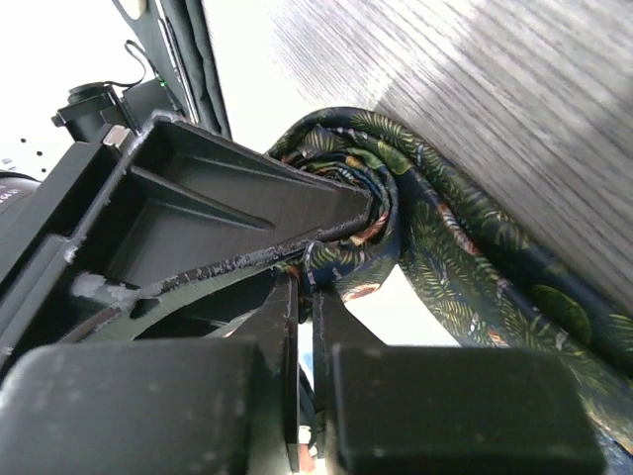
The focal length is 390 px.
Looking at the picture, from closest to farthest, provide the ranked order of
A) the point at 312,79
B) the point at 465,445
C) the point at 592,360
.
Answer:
the point at 465,445, the point at 592,360, the point at 312,79

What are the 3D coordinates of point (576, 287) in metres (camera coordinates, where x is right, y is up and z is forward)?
(0.060, -0.012, 0.089)

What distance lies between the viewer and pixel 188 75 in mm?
326

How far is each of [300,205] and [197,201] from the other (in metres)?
0.035

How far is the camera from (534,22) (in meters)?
0.072

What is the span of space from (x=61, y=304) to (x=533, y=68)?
13.1 cm

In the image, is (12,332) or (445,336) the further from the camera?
(445,336)

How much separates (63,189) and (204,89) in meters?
0.211

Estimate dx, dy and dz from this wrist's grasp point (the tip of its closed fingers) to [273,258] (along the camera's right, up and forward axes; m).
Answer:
(-0.012, 0.011, -0.023)

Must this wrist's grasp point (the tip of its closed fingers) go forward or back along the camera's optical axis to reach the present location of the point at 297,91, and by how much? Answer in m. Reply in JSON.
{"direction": "forward", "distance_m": 0.032}

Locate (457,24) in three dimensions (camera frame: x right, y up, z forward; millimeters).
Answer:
(32, 48, 87)

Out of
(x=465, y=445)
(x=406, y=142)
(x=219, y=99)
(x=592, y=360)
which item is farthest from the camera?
(x=219, y=99)

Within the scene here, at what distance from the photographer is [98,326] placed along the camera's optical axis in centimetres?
10.6

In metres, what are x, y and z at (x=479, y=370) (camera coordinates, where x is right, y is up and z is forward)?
(0.014, -0.011, 0.033)

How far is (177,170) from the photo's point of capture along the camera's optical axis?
0.141m

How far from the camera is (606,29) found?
6.3cm

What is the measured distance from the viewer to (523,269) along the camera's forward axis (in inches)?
3.90

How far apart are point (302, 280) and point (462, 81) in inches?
2.95

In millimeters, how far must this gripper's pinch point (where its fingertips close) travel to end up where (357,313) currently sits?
129

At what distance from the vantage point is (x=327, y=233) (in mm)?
130

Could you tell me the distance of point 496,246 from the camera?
4.11 inches

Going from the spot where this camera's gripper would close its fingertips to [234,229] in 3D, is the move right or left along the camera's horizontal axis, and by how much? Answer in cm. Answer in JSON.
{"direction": "left", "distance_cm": 2.5}

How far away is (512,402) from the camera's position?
0.103 ft

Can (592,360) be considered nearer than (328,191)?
Yes

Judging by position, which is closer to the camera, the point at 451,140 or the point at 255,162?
the point at 451,140
